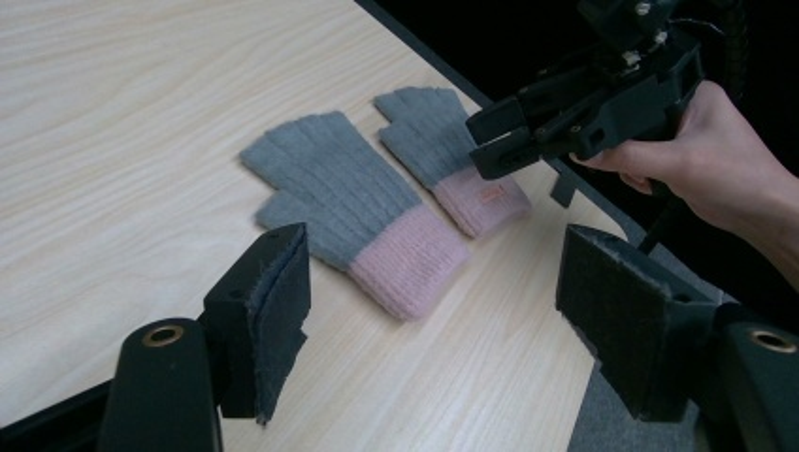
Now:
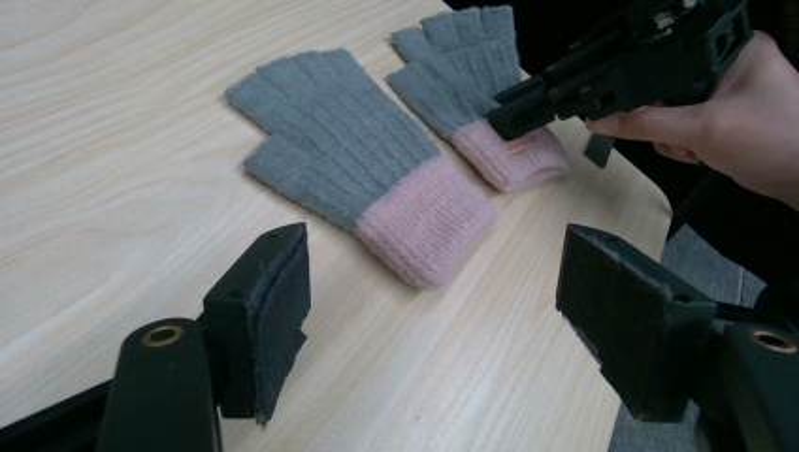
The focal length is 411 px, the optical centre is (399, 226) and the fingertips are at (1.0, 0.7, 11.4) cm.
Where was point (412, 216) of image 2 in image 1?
[396, 258]
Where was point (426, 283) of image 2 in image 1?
[408, 315]
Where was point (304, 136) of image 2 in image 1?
[305, 191]
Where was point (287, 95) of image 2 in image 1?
[291, 154]
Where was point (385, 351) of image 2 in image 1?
[374, 373]
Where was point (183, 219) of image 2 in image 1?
[206, 264]
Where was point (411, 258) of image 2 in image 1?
[396, 295]
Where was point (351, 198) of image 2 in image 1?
[345, 244]
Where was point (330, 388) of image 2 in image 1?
[328, 405]
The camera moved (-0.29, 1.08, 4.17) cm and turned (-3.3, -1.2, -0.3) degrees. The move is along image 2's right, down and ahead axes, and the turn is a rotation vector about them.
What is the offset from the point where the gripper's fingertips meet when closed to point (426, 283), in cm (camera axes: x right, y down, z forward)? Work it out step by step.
Match in image 1: (408, 315)
Lens distortion: small
Without the rotation = (408, 315) rotated by (3.3, 1.2, 0.3) degrees = (416, 291)
Parallax in x = 416 - 426 = -10 px
Pixels from centre = 416 - 399 = 17 px
Depth = (focal length × move right - pixels from centre × move ahead) / parallax = (411 × (-0.29) - 17 × 4.17) / (-10) = (-119.19 - 70.89) / (-10) = -190.08 / (-10) = 19.0 cm
Right of the camera = (x - centre x) × depth / focal length = (426 - 399) × 19.0 / 411 = 1.2 cm
Down from the camera = (y - centre y) × depth / focal length = (283 - 226) × 19.0 / 411 = 2.6 cm
From the fingertips = (right, down, depth) - fingertips = (1.2, 2.6, 19.0) - (1.0, 0.7, 11.4) = (0.2, 1.9, 7.6) cm
Between the fingers? no
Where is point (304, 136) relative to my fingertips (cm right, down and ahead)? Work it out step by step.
Match in image 1: (305, 191)
Lens distortion: small
Without the rotation = (305, 191) rotated by (3.3, 1.2, 0.3) degrees = (314, 167)
Parallax in y = 167 - 136 = 31 px
Pixels from centre = 167 - 226 = -59 px
Depth = (focal length × move down - pixels from centre × move ahead) / parallax = (411 × 1.08 - (-59) × 4.17) / 31 = (443.88 - (-246.03)) / 31 = 689.91 / 31 = 22.3 cm
Right of the camera = (x - centre x) × depth / focal length = (304 - 399) × 22.3 / 411 = -5.2 cm
Down from the camera = (y - centre y) × depth / focal length = (136 - 226) × 22.3 / 411 = -4.9 cm
From the fingertips = (right, down, depth) - fingertips = (-5.2, -4.9, 22.3) - (1.0, 0.7, 11.4) = (-6.2, -5.6, 10.9) cm
Between the fingers? no
